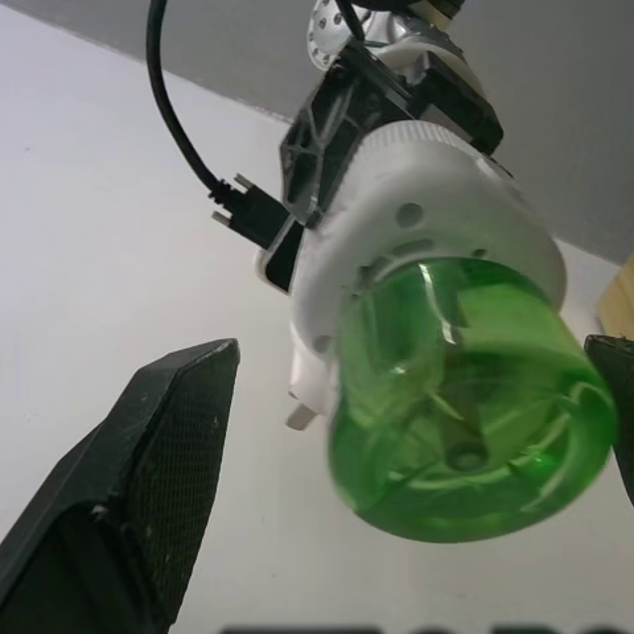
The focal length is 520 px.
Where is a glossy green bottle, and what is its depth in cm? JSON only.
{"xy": [499, 439], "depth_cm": 8.0}
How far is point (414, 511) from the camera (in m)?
0.085
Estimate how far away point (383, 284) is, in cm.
9.9
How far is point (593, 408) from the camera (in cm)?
7.9
